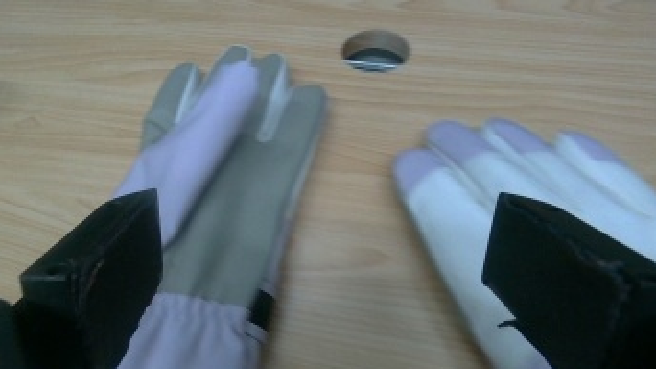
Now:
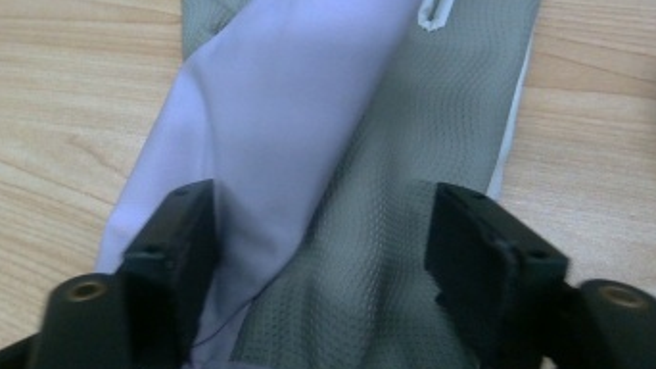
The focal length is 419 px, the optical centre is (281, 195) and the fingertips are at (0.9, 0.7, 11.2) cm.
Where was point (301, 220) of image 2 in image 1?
[175, 221]
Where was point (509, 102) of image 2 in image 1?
[296, 174]
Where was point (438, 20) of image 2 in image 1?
[267, 137]
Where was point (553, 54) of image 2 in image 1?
[338, 153]
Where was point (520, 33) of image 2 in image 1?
[306, 141]
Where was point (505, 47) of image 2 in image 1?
[297, 148]
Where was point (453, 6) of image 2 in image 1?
[276, 130]
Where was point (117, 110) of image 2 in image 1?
[106, 185]
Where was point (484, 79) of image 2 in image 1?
[285, 163]
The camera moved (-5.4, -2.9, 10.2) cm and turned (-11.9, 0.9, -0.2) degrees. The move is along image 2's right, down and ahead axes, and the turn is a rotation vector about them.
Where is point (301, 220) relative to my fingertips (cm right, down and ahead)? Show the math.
Match in image 1: (175, 221)
Lens distortion: small
With the camera's turn undone = (175, 221) rotated by (11.9, -0.9, 0.2) degrees = (167, 133)
Shift in x = 167 - 301 = -134 px
Pixels from centre = 167 - 281 = -114 px
Depth = (focal length * move right - pixels from centre * move ahead) / shift = (419 * (-5.4) - (-114) * 10.2) / (-134) = (-2262.6 - (-1162.8)) / (-134) = -1099.8 / (-134) = 8.2 cm
Right of the camera = (x - centre x) * depth / focal length = (301 - 281) * 8.2 / 419 = 0.4 cm
Down from the camera = (y - centre y) * depth / focal length = (220 - 195) * 8.2 / 419 = 0.5 cm
Offset = (right, down, depth) - fingertips = (0.4, 0.5, 8.2) - (0.9, 0.7, 11.2) = (-0.5, -0.2, -3.0) cm
Would closing now pinch that exact spot? maybe
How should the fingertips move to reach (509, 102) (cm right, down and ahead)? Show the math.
Match in image 1: (296, 174)
Lens distortion: small
With the camera's turn undone = (296, 174) rotated by (11.9, -0.9, 0.2) degrees = (290, 85)
Shift in x = 290 - 509 = -219 px
Pixels from centre = 290 - 281 = 9 px
Depth = (focal length * move right - pixels from centre * move ahead) / shift = (419 * (-5.4) - 9 * 10.2) / (-219) = (-2262.6 - 91.8) / (-219) = -2354.4 / (-219) = 10.8 cm
Right of the camera = (x - centre x) * depth / focal length = (509 - 281) * 10.8 / 419 = 5.9 cm
Down from the camera = (y - centre y) * depth / focal length = (102 - 195) * 10.8 / 419 = -2.4 cm
Offset = (right, down, depth) - fingertips = (5.9, -2.4, 10.8) - (0.9, 0.7, 11.2) = (5.0, -3.1, -0.4) cm
Would closing now pinch that exact spot? no
